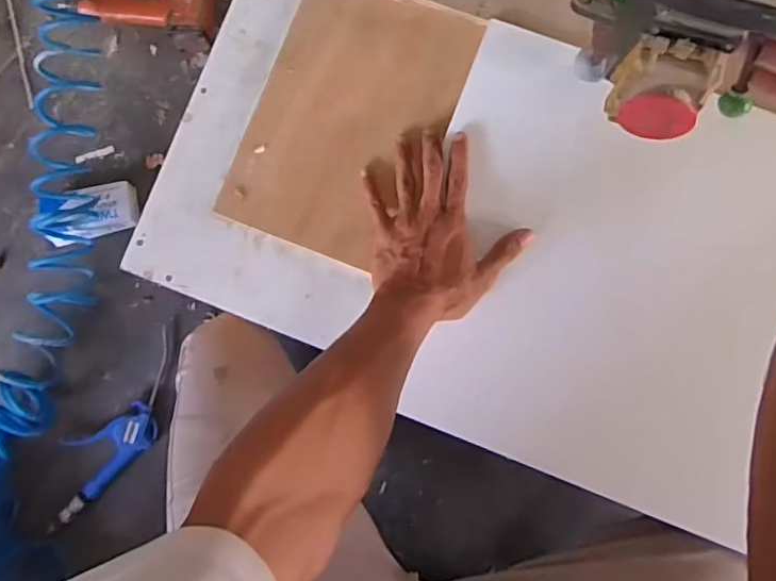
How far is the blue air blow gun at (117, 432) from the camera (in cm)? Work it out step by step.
Endpoints: (173, 321), (50, 533)
True size ≈ 33.0 cm
Size in pixels = √((173 − 50)² + (533 − 321)²) = 245 px
Focal length ≈ 610 px
Depth = focal length × true size ÷ size in pixels = 610 × 33.0 ÷ 245 = 82.2 cm
